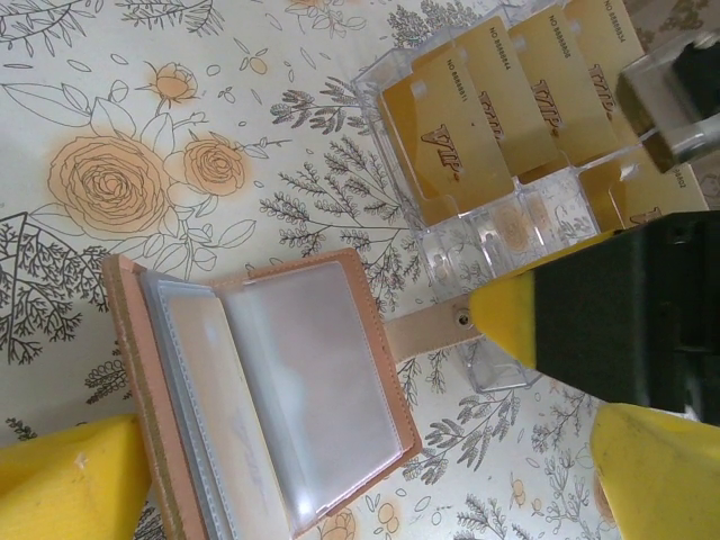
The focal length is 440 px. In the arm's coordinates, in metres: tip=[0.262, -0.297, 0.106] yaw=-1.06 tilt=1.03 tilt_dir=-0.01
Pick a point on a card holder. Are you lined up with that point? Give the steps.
Card holder: at (273, 411)
Spot straight below the gripper: (216, 440)
Error right in the picture ≈ 0.018 m
Error up in the picture ≈ 0.009 m
Picture right, in the arm's axes = (cos(yaw), sin(yaw)) = (cos(-1.06), sin(-1.06)) = (0.489, -0.872)
Picture up, in the arm's axes = (-sin(yaw), cos(yaw)) = (0.872, 0.489)
Move = error right × picture right + error up × picture up = 0.018 × (0.489, -0.872) + 0.009 × (0.872, 0.489) = (0.017, -0.011) m
New position = tip + move = (0.262, -0.297) + (0.017, -0.011) = (0.279, -0.308) m
Length of the move = √(0.017² + (-0.011)²) = 0.02025 m
Lined up (within 0.02 m)? 0.02025 ≥ 0.02, so no
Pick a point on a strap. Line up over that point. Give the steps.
Strap: at (439, 326)
Spot straight below the gripper: (216, 440)
Error right in the picture ≈ 0.088 m
Error up in the picture ≈ 0.048 m
Picture right, in the arm's axes = (cos(yaw), sin(yaw)) = (cos(-1.06), sin(-1.06)) = (0.489, -0.872)
Picture up, in the arm's axes = (-sin(yaw), cos(yaw)) = (0.872, 0.489)
Move = error right × picture right + error up × picture up = 0.088 × (0.489, -0.872) + 0.048 × (0.872, 0.489) = (0.085, -0.053) m
New position = tip + move = (0.262, -0.297) + (0.085, -0.053) = (0.347, -0.350) m
Length of the move = √(0.085² + (-0.053)²) = 0.100 m
Lined up before the move (within 0.02 m)? 0.100 ≥ 0.02, so no
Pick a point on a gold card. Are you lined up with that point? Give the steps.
Gold card: at (546, 45)
Spot straight below the gripper: (216, 440)
Error right in the picture ≈ 0.131 m
Error up in the picture ≈ 0.205 m
Picture right, in the arm's axes = (cos(yaw), sin(yaw)) = (cos(-1.06), sin(-1.06)) = (0.489, -0.872)
Picture up, in the arm's axes = (-sin(yaw), cos(yaw)) = (0.872, 0.489)
Move = error right × picture right + error up × picture up = 0.131 × (0.489, -0.872) + 0.205 × (0.872, 0.489) = (0.243, -0.014) m
New position = tip + move = (0.262, -0.297) + (0.243, -0.014) = (0.505, -0.311) m
Length of the move = √(0.243² + (-0.014)²) = 0.243 m
Lined up (within 0.02 m)? 0.243 ≥ 0.02, so no
